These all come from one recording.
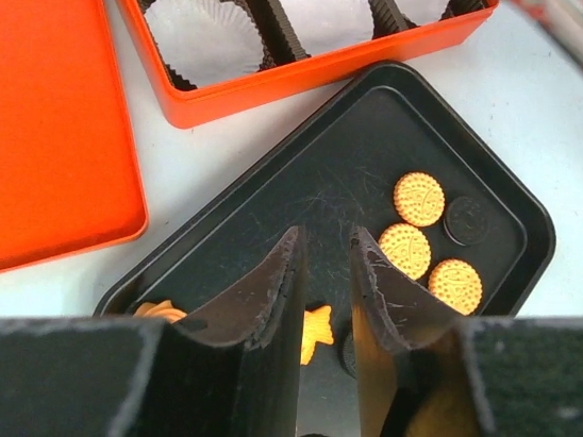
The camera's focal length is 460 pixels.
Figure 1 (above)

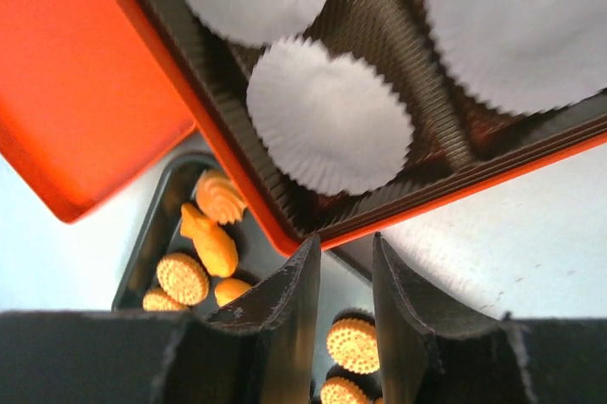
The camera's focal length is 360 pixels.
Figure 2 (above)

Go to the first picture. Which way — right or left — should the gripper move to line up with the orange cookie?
right
